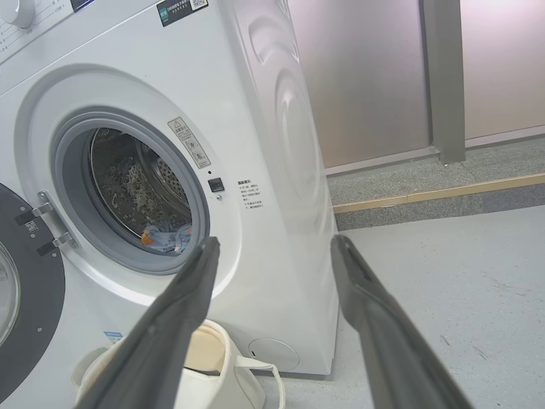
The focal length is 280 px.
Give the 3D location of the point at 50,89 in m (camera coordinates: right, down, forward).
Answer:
(-0.380, -0.196, 0.464)

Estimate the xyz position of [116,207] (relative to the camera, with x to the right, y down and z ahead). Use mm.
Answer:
(-382, 8, 679)

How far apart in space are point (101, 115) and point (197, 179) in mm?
194

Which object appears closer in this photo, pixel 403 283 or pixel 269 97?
pixel 269 97

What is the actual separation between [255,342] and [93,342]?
1.571 feet

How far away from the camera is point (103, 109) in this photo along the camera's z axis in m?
0.463

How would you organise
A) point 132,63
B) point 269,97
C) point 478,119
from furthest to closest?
point 478,119
point 269,97
point 132,63

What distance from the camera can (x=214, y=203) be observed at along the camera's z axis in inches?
19.11

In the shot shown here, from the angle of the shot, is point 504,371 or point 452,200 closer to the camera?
point 504,371

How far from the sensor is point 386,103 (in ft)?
3.910

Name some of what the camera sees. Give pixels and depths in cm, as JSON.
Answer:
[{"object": "pale wall panel", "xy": [538, 62], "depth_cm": 100.4}]

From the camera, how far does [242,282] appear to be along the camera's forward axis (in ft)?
1.711

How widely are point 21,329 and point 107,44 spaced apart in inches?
21.61

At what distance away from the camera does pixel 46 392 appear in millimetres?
821

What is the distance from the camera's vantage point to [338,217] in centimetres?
112.4

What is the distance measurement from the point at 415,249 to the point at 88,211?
93.4 cm

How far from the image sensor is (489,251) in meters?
0.791

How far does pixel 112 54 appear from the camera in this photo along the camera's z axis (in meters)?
0.404
